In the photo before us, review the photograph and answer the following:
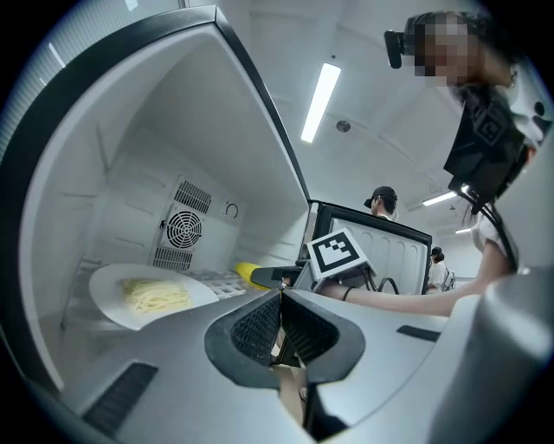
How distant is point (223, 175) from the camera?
269 mm

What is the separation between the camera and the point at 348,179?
269.3cm

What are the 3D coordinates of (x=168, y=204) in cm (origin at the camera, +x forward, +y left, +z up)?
(21.3, 21.7, 3.6)

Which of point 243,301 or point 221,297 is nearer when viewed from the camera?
point 243,301

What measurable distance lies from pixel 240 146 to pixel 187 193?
167mm

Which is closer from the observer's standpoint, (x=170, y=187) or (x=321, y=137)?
(x=170, y=187)

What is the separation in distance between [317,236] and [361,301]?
0.649ft

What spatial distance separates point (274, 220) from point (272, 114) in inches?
10.71

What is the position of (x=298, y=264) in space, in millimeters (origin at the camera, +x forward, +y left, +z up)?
(188, -30, -63)

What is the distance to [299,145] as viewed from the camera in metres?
2.844

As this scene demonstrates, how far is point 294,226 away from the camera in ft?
1.133

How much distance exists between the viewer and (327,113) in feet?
6.697

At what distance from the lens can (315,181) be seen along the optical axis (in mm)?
2860

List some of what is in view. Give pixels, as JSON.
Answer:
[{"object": "plate", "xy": [108, 300]}]

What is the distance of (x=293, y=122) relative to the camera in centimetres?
228.0

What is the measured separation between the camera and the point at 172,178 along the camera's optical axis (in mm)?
210

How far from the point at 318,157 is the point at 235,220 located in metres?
3.107

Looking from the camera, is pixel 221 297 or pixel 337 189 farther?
pixel 337 189
